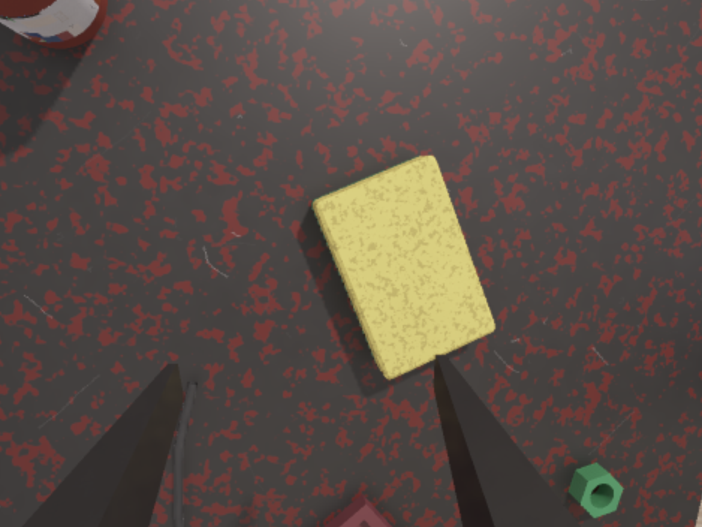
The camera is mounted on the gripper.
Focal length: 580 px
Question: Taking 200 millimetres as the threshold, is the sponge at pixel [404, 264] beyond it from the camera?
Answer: Yes.

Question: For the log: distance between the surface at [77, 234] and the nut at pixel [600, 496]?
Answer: Close to 345 millimetres.

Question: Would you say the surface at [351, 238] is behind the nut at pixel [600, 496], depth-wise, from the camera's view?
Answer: No.

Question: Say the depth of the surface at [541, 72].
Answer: Maybe 320 millimetres.

